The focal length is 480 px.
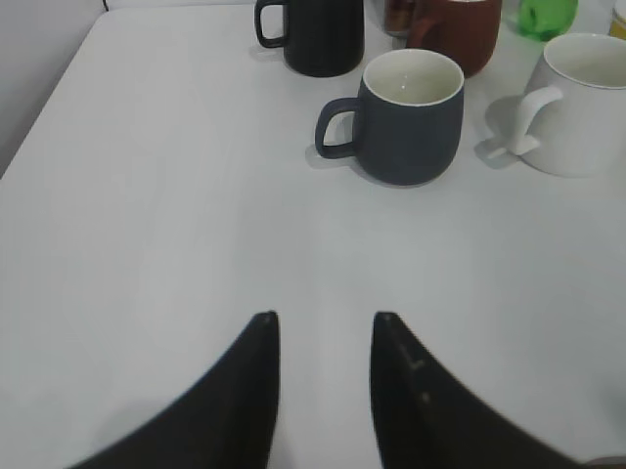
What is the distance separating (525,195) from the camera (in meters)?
0.390

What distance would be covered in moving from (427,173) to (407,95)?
0.250 ft

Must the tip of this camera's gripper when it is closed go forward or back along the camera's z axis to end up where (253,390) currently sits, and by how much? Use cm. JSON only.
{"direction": "back", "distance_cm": 3.6}

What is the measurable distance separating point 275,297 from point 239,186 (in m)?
0.118

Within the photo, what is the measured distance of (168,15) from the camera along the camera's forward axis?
0.624 m

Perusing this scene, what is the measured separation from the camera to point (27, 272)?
355 mm

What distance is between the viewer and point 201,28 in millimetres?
597

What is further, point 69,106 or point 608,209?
point 69,106

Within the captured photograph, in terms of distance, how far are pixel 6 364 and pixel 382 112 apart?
304 mm

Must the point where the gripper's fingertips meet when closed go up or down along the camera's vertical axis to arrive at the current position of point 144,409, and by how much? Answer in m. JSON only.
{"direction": "down", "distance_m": 0.077}

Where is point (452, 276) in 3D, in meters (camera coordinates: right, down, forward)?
(0.098, 0.041, 0.340)

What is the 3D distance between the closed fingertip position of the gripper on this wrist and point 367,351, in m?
0.193

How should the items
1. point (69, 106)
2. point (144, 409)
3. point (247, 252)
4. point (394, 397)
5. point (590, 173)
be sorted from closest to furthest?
point (394, 397) < point (144, 409) < point (247, 252) < point (590, 173) < point (69, 106)

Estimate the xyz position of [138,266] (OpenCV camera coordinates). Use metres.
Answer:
(-0.128, 0.035, 0.355)

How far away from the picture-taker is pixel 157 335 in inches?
12.47

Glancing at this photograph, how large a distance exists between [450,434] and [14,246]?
15.42 inches

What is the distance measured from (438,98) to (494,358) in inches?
8.28

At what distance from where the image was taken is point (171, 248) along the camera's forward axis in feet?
1.198

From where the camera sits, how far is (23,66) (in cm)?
49.6

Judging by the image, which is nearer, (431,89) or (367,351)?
(367,351)

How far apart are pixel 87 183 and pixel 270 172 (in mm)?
157

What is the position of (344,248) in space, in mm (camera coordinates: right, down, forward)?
(24, 23, 360)

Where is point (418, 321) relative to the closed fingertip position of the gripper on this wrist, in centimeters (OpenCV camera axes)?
(6.6, 3.3, 19.7)

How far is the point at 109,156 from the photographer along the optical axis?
0.440 metres

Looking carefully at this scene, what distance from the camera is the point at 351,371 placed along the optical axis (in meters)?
0.296

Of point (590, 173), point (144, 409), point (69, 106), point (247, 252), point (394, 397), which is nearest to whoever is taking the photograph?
point (394, 397)

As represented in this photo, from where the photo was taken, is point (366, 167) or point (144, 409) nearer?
point (144, 409)
